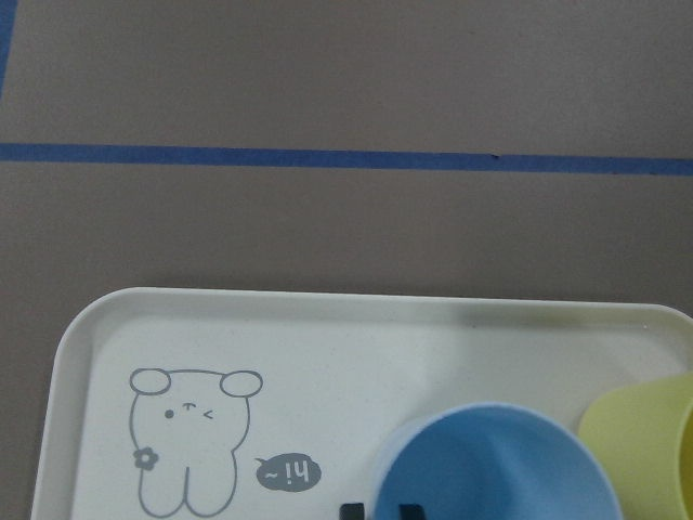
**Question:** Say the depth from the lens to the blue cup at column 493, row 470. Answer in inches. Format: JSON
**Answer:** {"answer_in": 8.5}

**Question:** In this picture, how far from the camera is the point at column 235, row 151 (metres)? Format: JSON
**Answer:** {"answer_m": 0.260}

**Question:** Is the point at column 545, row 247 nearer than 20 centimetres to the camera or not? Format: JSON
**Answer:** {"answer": false}

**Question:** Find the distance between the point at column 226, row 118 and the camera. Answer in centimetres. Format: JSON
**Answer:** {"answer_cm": 26.4}

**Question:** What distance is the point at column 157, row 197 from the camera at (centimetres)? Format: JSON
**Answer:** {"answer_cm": 25.2}

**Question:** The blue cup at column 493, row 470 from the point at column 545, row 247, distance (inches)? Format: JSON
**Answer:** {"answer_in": 4.4}

